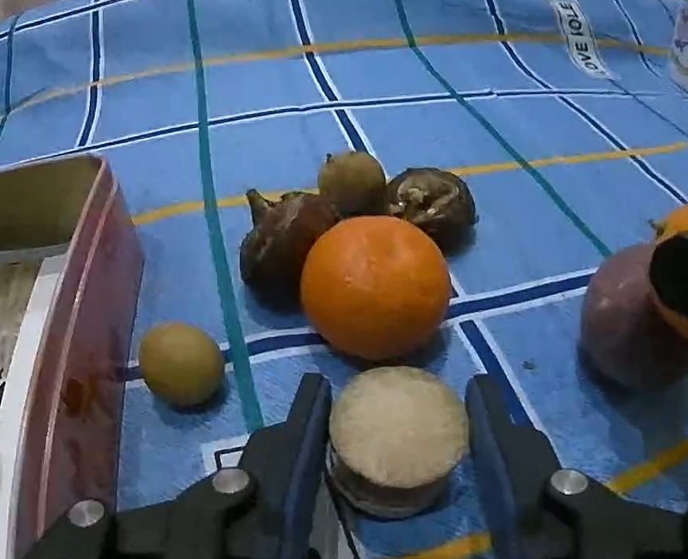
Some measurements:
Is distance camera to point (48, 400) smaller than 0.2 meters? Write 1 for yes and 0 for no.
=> 1
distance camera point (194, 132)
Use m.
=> 0.257 meters
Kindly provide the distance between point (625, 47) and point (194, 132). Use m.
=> 0.380 meters
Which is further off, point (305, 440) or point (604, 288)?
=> Point (604, 288)
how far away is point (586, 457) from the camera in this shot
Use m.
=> 0.129 meters
